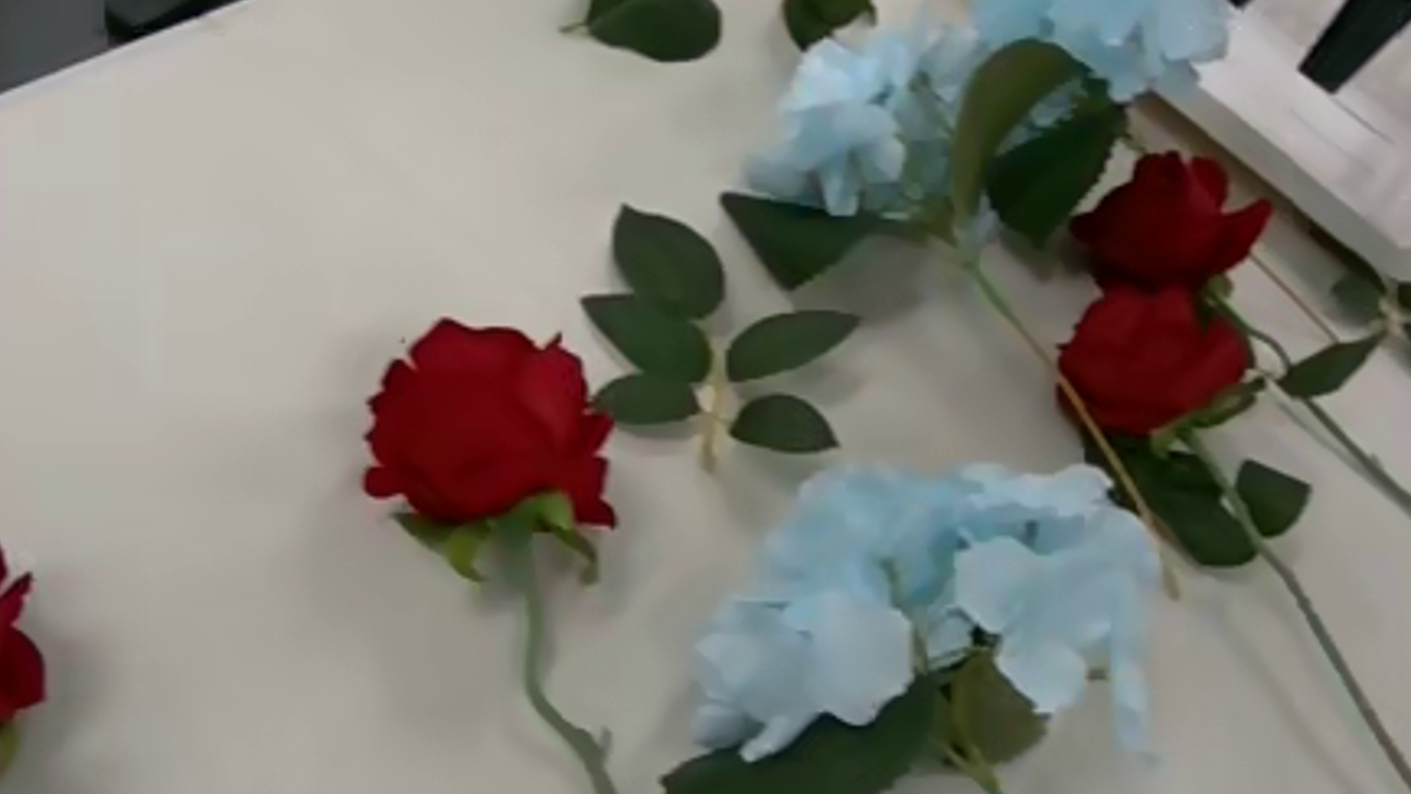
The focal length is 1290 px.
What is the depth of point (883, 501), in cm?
43.5
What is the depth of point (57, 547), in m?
0.400
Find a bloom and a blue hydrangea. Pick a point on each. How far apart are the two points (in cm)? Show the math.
Bloom: at (458, 429), depth ≈ 41.4 cm
Blue hydrangea: at (857, 586), depth ≈ 41.4 cm
Gap across the image ≈ 13.8 cm
Depth gap = 41.4 − 41.4 = 0.0 cm
Distance = √(gap across the image² + depth gap²) = √(13.8² + 0.0²) = 13.8 cm
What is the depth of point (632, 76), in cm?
64.3
